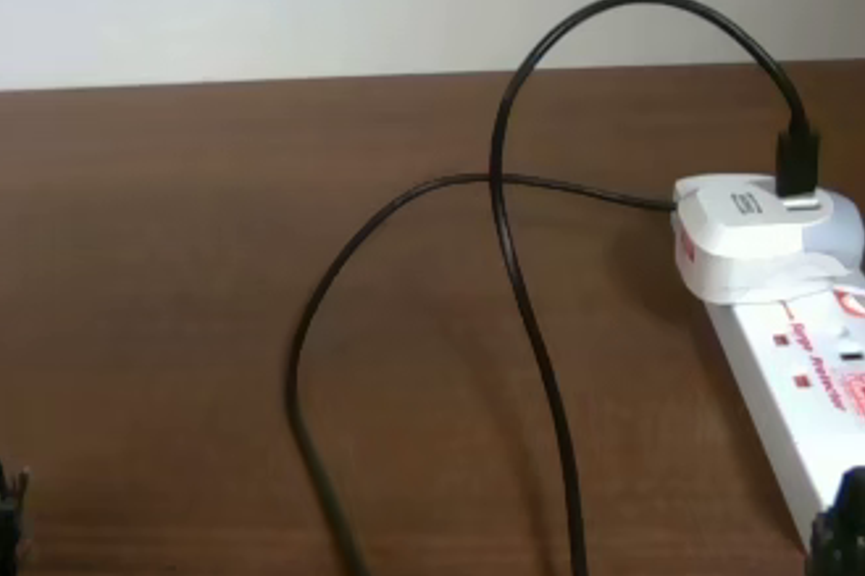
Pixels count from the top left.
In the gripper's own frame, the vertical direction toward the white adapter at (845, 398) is down.
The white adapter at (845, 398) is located 0.251m from the end effector's fingertips.
